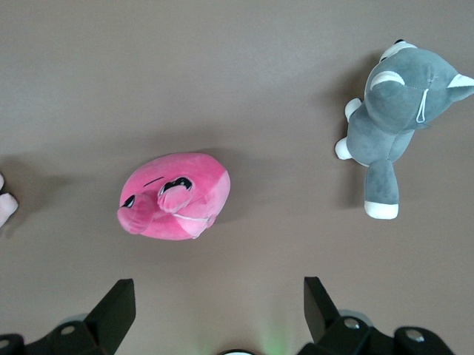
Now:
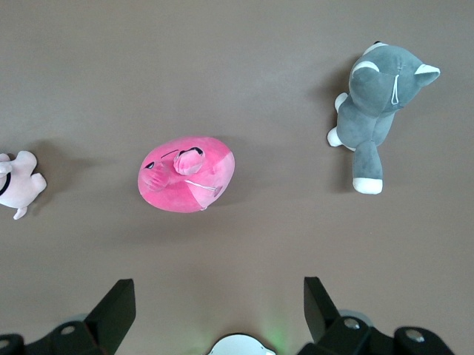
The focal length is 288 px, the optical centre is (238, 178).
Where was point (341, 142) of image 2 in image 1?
[351, 156]
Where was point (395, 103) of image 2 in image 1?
[421, 121]
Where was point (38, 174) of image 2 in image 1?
[7, 195]
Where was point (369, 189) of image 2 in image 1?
[383, 215]
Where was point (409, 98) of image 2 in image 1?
[437, 114]
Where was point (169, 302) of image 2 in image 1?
[163, 321]
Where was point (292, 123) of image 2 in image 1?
[296, 133]
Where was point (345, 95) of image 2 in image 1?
[358, 101]
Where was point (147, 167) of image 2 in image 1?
[126, 205]
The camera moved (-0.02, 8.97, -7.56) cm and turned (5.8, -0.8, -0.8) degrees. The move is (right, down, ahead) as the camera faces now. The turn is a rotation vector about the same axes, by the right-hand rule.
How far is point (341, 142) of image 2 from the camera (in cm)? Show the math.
In image 1: (351, 156)
Lens distortion: small
Corrected for the turn = (351, 156) rotated by (-5.8, 0.8, 0.8) degrees = (355, 187)
Disparity in y = 187 - 142 = 45 px
Pixels from centre = 187 - 178 = 9 px
Depth = (focal length · move down - pixels from centre · move ahead) / disparity = (288 · 8.97 - 9 · (-7.56)) / 45 = (2583.36 - (-68.04)) / 45 = 2651.4 / 45 = 58.9 cm
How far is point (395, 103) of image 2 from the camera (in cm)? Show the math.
In image 1: (421, 121)
Lens distortion: small
Corrected for the turn = (421, 121) rotated by (-5.8, 0.8, 0.8) degrees = (425, 153)
Disparity in y = 153 - 103 = 50 px
Pixels from centre = 153 - 178 = -25 px
Depth = (focal length · move down - pixels from centre · move ahead) / disparity = (288 · 8.97 - (-25) · (-7.56)) / 50 = (2583.36 - 189) / 50 = 2394.36 / 50 = 47.9 cm
